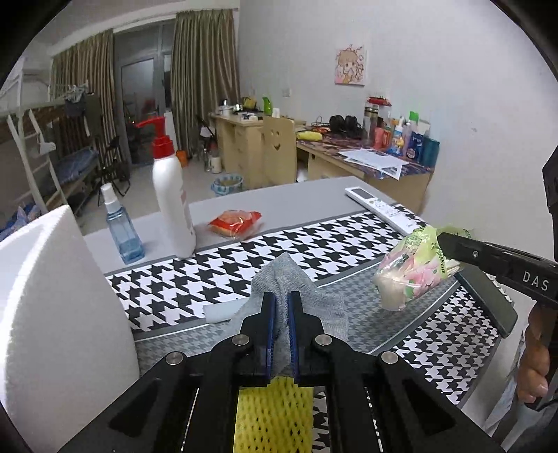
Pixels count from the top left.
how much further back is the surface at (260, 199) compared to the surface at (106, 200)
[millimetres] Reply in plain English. Roughly 220 mm farther from the camera.
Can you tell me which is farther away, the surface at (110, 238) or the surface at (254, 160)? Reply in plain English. The surface at (254, 160) is more distant.
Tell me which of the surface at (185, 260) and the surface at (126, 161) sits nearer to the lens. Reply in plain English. That would be the surface at (185, 260).
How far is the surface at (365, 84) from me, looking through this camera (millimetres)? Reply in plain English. That's 1017 mm.
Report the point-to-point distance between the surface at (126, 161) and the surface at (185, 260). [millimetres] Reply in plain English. About 3721 mm, straight-line.
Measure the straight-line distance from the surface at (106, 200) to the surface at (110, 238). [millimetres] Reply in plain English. 148 mm
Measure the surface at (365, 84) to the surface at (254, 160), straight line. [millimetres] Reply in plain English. 1053 mm or so.
